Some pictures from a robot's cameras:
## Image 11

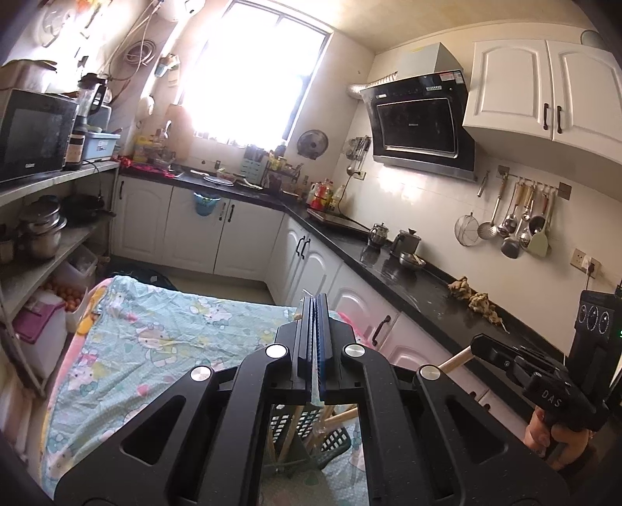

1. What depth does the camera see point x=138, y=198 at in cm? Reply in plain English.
Along the camera's viewing axis, point x=138, y=198 is 126 cm out.
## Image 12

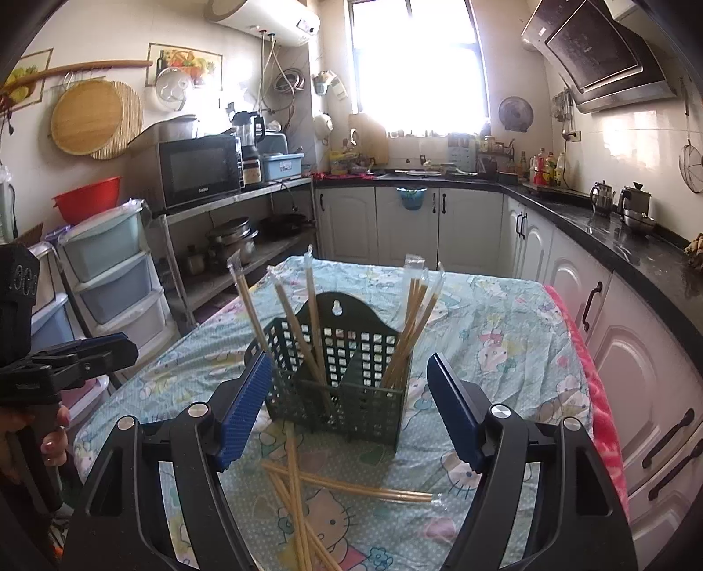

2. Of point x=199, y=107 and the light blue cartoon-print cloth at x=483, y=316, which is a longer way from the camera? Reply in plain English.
Comparing point x=199, y=107 with the light blue cartoon-print cloth at x=483, y=316, the object at greater depth is point x=199, y=107.
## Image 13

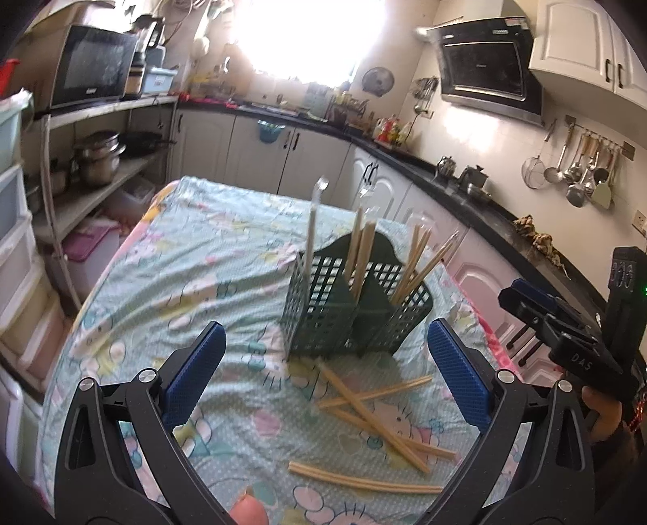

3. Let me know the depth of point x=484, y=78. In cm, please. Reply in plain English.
Point x=484, y=78 appears at a camera distance of 93 cm.
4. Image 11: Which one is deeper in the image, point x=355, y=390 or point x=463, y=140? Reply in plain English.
Given point x=463, y=140 and point x=355, y=390, the farther one from the lens is point x=463, y=140.
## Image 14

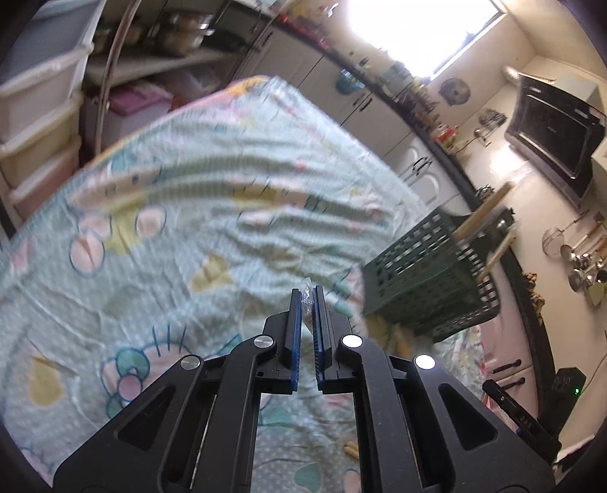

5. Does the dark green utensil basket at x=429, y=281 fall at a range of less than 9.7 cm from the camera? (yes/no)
no
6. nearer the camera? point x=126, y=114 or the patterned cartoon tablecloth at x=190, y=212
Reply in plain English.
Of the two, point x=126, y=114 and the patterned cartoon tablecloth at x=190, y=212, the one nearest the camera is the patterned cartoon tablecloth at x=190, y=212.
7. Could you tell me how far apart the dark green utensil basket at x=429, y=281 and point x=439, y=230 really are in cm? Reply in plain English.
The 3D distance between the dark green utensil basket at x=429, y=281 and point x=439, y=230 comes to 5 cm.
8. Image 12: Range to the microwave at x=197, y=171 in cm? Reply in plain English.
The microwave at x=197, y=171 is at a depth of 87 cm.
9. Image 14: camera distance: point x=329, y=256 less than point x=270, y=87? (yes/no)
yes
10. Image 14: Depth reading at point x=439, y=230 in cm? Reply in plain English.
From the look of it, point x=439, y=230 is 20 cm from the camera.
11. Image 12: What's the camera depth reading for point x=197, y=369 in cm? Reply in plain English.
Point x=197, y=369 sits 41 cm from the camera.
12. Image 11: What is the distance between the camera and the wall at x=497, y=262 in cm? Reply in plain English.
The range from the camera to the wall at x=497, y=262 is 87 cm.
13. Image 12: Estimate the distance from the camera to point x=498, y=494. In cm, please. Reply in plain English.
The distance between the lens and point x=498, y=494 is 4 cm.
